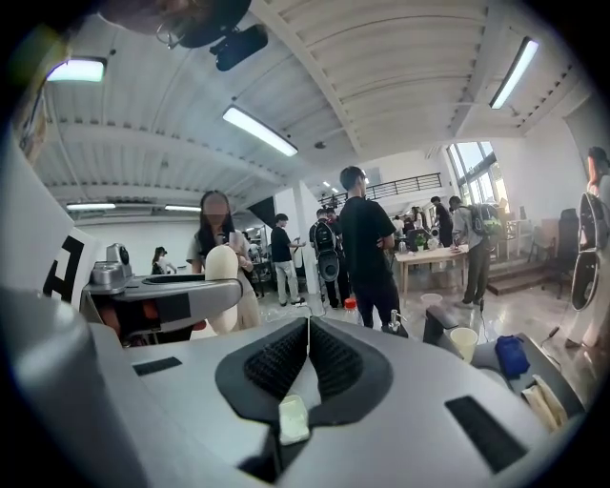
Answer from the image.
**Need depth of point (349,176) from the camera. Tell me briefly.**
About 1.05 m from the camera.

**Estimate the distance from the camera to point (294,133). Tell me briefly.**
Maybe 1.97 m.

**i need the depth for point (438,274)
Tell me briefly.**
Roughly 2.38 m from the viewpoint.

**i need the depth for point (421,314)
Answer in a sentence.**
The depth is 1.57 m.

**What distance is point (287,167) from the camera at? Tell me briefly.**
2.96 m from the camera.

**How far away from the viewer does point (388,129) sit? Tell me briefly.**
Close to 1.92 m.

**How far apart, point to point, are point (287,167) and point (421,314)? Answer in a sentence.**
The distance is about 3.64 m.

